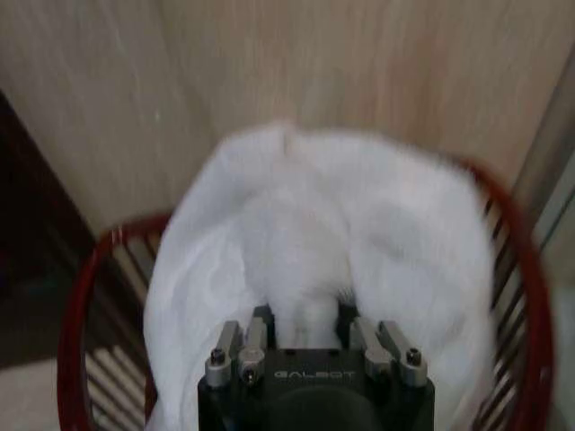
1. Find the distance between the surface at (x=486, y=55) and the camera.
24.1 cm
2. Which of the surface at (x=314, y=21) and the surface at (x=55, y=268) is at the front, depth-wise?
the surface at (x=314, y=21)
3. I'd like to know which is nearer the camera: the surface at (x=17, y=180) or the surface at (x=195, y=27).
the surface at (x=195, y=27)
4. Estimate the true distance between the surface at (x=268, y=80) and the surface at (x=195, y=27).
6.0 cm
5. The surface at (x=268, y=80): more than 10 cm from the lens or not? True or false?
true
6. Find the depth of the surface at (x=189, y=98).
23.5 cm
